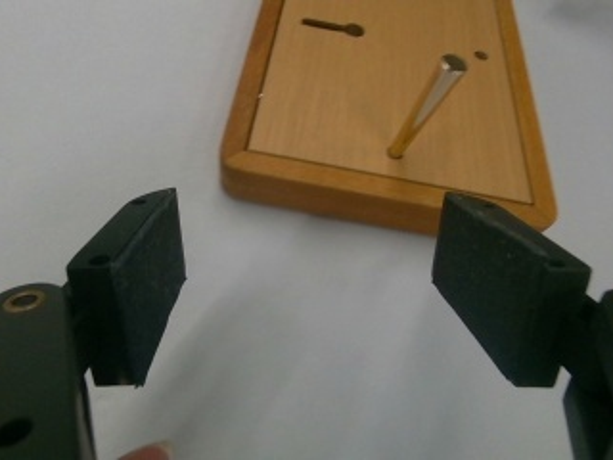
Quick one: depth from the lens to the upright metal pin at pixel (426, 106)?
131 mm
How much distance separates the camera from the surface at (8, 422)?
46 mm
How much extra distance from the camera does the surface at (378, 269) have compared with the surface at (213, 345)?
23 mm
